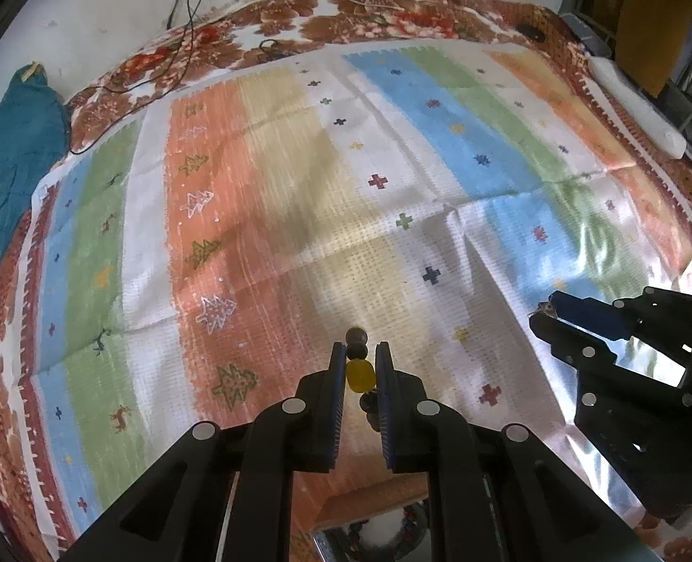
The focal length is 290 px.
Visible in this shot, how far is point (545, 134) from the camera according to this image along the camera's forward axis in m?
0.337

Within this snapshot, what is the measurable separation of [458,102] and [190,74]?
1.682 ft

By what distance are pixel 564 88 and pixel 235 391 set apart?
2.712 feet

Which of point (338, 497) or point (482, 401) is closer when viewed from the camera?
point (338, 497)

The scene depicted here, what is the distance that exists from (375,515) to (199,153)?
40.8cm

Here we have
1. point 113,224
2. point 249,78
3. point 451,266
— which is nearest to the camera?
point 451,266

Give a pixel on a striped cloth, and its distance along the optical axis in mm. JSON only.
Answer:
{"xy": [308, 197], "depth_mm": 280}

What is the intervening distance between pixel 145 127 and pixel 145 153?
82 mm

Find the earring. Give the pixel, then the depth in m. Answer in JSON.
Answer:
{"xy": [543, 307], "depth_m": 0.147}

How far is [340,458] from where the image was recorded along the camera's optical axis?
0.194 m

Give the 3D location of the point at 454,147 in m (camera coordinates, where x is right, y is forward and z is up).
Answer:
(0.131, 0.309, 0.162)

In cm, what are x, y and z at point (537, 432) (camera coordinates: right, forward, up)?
(15.7, 17.9, -12.7)

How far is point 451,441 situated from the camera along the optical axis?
62 mm

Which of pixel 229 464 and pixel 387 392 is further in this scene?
pixel 387 392

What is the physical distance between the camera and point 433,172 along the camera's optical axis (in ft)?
0.951

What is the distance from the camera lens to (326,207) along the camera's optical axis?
0.274 meters

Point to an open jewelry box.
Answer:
[379, 533]

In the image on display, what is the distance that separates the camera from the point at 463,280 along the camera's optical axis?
0.243 m

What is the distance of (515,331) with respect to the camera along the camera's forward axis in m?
0.220

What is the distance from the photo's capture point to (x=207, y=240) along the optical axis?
0.268m
